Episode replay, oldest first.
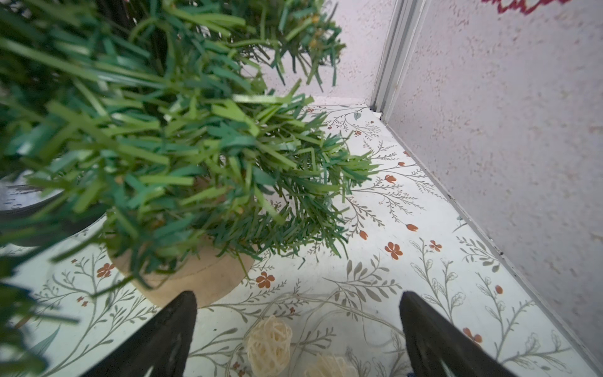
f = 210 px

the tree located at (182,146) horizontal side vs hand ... left
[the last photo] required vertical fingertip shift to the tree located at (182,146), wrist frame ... 2.6 inches up
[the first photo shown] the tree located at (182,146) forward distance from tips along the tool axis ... 0.5 inches
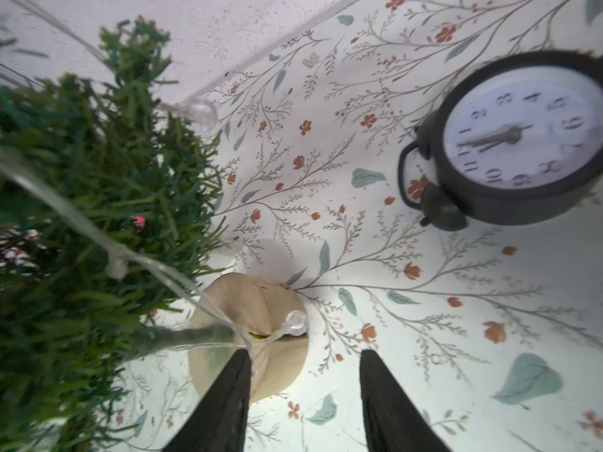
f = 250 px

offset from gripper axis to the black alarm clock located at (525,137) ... 4.9 inches right, then 2.5 inches up
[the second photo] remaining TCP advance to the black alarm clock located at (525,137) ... 3.5 inches
